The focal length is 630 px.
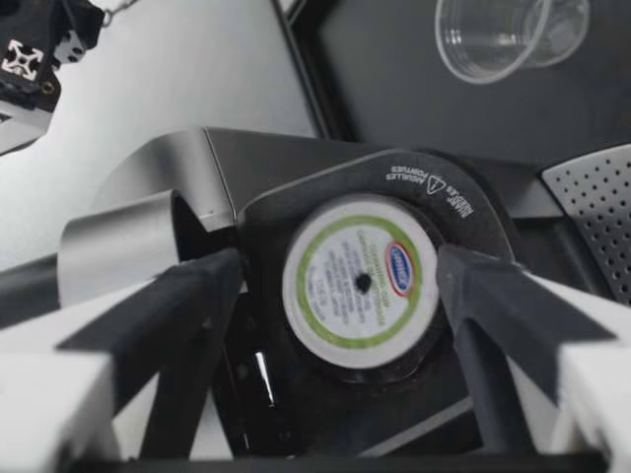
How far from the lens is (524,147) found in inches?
18.48

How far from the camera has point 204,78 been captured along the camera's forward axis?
2.263 ft

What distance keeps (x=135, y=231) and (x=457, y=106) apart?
39.7cm

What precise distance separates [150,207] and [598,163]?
306mm

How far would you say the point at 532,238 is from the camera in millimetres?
403

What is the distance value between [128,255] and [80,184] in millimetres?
507

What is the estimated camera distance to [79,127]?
0.65m

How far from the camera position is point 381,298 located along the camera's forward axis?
0.602 ft

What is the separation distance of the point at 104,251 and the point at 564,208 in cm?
32.8

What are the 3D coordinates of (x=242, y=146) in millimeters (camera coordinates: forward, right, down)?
(287, -42, -40)

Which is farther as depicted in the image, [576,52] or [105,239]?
[576,52]

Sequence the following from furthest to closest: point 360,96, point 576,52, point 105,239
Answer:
point 360,96 → point 576,52 → point 105,239

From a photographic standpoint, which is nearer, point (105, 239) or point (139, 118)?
point (105, 239)

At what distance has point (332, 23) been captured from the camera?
2.130ft

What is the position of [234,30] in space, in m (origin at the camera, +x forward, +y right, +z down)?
(0.705, -0.113, -0.229)

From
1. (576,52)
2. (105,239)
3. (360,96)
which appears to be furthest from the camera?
(360,96)

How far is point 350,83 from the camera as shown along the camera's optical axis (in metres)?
0.63

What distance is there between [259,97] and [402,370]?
552mm

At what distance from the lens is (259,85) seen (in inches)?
27.34

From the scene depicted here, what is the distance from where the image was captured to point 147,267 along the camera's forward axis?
6.47 inches

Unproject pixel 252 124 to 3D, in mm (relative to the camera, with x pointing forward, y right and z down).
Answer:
(683, -89, -118)

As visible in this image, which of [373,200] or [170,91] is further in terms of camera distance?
[170,91]

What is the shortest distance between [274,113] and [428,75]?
20.4 cm
